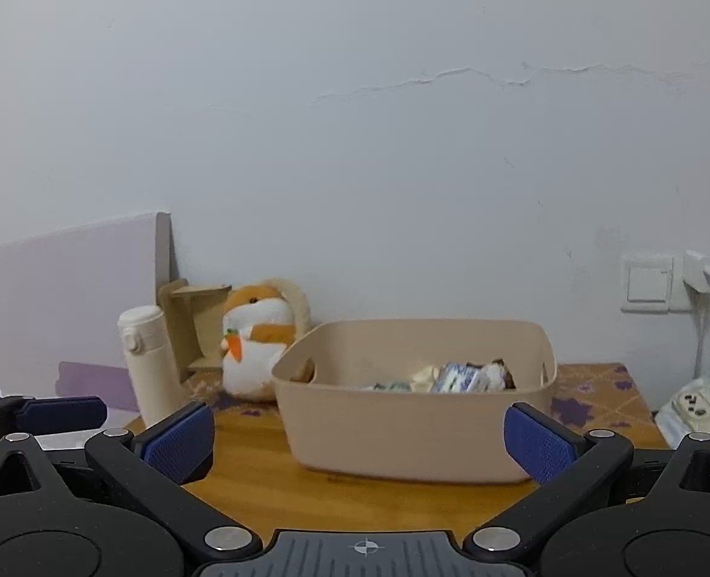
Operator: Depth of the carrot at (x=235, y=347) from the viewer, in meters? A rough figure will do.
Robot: 0.63 m.
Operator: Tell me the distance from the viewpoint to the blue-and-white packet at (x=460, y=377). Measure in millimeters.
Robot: 463 mm.
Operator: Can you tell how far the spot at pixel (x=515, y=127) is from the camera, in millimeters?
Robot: 616 mm.
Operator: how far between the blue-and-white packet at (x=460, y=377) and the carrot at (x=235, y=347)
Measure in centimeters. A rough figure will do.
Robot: 32 cm.
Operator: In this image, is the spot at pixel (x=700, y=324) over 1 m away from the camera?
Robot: No.
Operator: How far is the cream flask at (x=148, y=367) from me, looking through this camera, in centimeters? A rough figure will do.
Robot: 53 cm.
